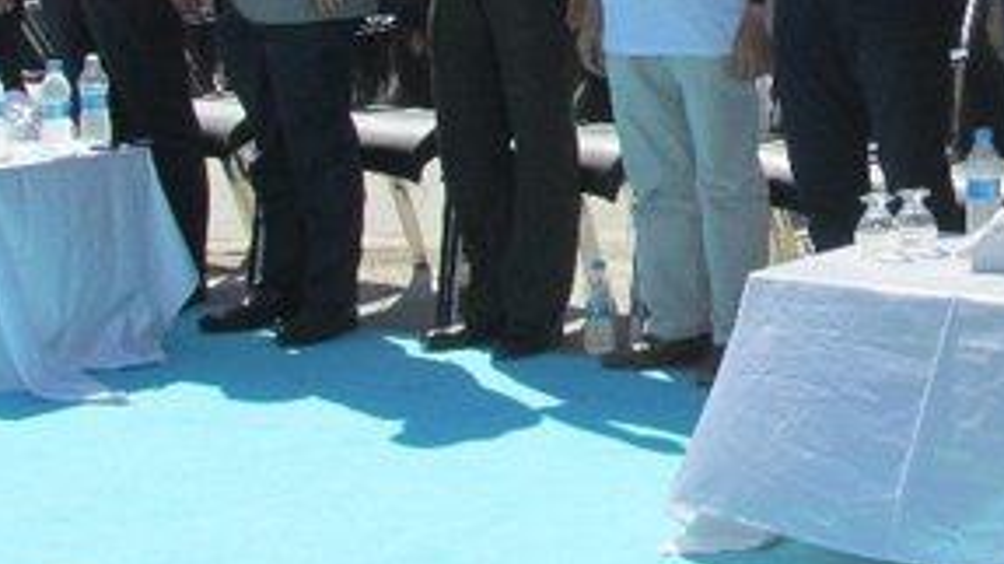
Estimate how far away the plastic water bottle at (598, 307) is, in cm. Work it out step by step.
Edges: (601, 259), (601, 356)
Real size ~ 25.9 cm
Apparent size = 356 - 259 = 97 px
Focal length ~ 3130 px
Depth = focal length * real size / apparent size = 3130 * 25.9 / 97 = 835.7 cm
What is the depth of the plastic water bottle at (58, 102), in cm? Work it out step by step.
Edges: (54, 59), (57, 146)
Real size ~ 22.9 cm
Apparent size = sqrt((57 - 54)**2 + (146 - 59)**2) = 87 px
Depth = focal length * real size / apparent size = 3130 * 22.9 / 87 = 823.9 cm
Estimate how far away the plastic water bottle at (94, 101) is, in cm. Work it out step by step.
Edges: (89, 54), (97, 148)
Real size ~ 25.0 cm
Apparent size = sqrt((97 - 89)**2 + (148 - 54)**2) = 94 px
Depth = focal length * real size / apparent size = 3130 * 25.0 / 94 = 832.4 cm
